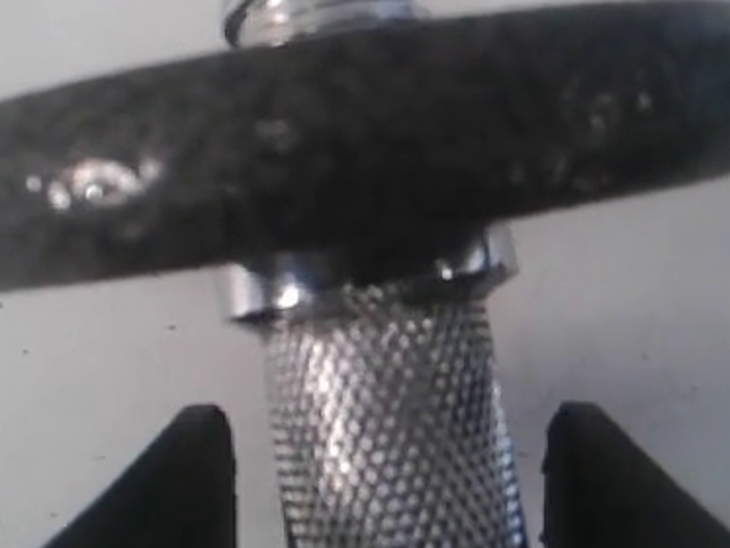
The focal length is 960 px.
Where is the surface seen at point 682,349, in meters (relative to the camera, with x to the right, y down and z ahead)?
(0.056, 0.013, 0.170)

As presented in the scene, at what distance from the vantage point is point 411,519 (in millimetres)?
89

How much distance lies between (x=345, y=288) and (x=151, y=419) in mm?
75

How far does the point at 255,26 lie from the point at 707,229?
4.21 inches

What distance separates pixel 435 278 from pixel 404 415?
0.042 feet

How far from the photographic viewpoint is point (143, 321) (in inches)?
6.12

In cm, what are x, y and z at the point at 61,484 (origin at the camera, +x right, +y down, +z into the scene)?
(-4.6, 3.2, 15.0)

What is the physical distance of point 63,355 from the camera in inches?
6.00

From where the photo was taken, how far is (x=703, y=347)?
0.171 metres

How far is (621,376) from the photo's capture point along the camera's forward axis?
0.167m

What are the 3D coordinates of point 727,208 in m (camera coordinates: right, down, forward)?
(0.066, -0.012, 0.176)

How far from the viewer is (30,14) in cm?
16.0

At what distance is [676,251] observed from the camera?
6.81 inches

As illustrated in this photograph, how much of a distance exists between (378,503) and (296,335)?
0.056 feet

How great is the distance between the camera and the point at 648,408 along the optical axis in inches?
6.57

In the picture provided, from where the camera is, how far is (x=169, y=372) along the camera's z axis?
0.155 metres

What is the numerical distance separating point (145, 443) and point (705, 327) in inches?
3.85
